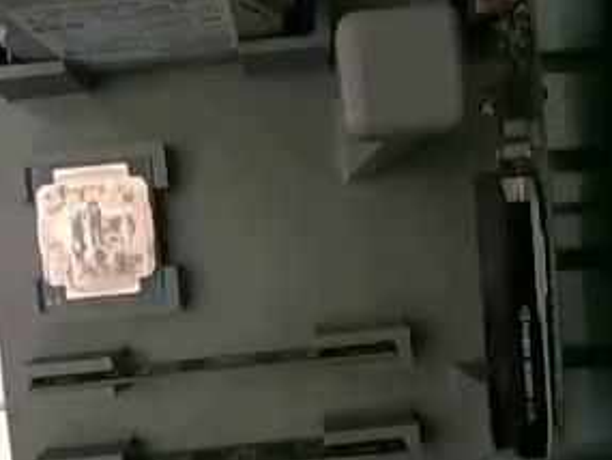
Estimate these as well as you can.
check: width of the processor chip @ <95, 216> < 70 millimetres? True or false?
True.
